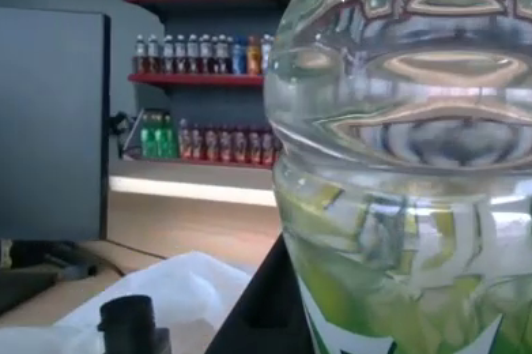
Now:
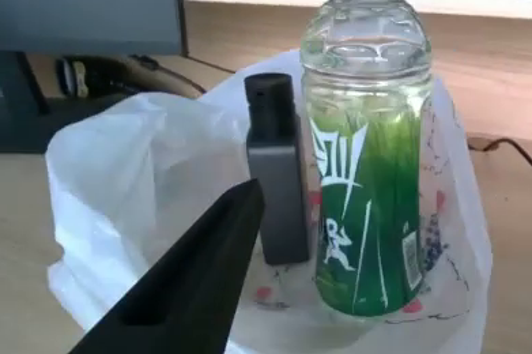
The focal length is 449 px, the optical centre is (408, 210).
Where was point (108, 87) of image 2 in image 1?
[33, 258]
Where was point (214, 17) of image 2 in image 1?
[139, 202]
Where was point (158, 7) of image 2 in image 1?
[75, 201]
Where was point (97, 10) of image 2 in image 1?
[15, 203]
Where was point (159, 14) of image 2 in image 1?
[75, 207]
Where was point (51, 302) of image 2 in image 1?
out of view
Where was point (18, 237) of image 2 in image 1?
out of view
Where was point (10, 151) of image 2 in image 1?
out of view
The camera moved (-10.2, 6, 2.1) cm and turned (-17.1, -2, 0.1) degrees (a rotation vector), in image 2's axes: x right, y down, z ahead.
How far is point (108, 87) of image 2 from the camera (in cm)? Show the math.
Match in image 1: (33, 258)
Lens distortion: small
Without the rotation = (33, 258) rotated by (17.1, 2, -0.1) degrees = (54, 124)
Disparity in x = 54 − 108 = -54 px
Pixels from centre = 54 − 408 = -354 px
Depth = (focal length × move right − pixels from centre × move ahead) ÷ disparity = (449 × (-10.2) − (-354) × 2.1) ÷ (-54) = (-4579.8 − (-743.4)) ÷ (-54) = -3836.4 ÷ (-54) = 71.0 cm
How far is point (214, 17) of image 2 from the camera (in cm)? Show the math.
Match in image 1: (139, 202)
Lens distortion: small
Without the rotation = (139, 202) rotated by (17.1, 2, -0.1) degrees = (147, 65)
Disparity in x = 147 − 214 = -67 px
Pixels from centre = 147 − 408 = -261 px
Depth = (focal length × move right − pixels from centre × move ahead) ÷ disparity = (449 × (-10.2) − (-261) × 2.1) ÷ (-67) = (-4579.8 − (-548.1)) ÷ (-67) = -4031.7 ÷ (-67) = 60.2 cm
